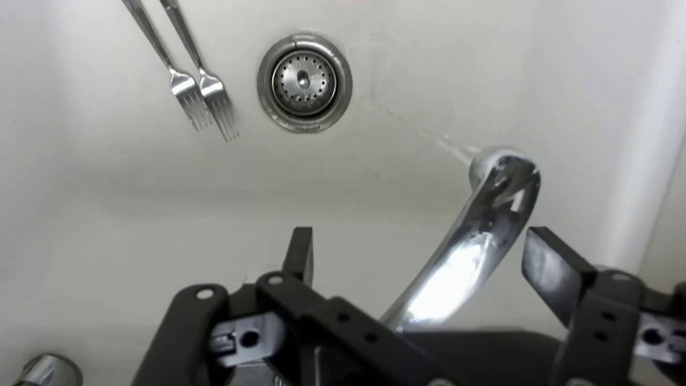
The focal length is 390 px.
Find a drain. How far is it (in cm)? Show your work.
Pixel: (303, 75)
Edges: (304, 34), (304, 132)
Size in pixels = 132 - 34 = 98 px
Real size ~ 11.4 cm
Distance = focal length * real size / size in pixels = 390 * 11.4 / 98 = 45.4 cm
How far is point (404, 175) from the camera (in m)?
0.523
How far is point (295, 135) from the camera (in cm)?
49.4
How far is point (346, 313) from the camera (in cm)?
9.2
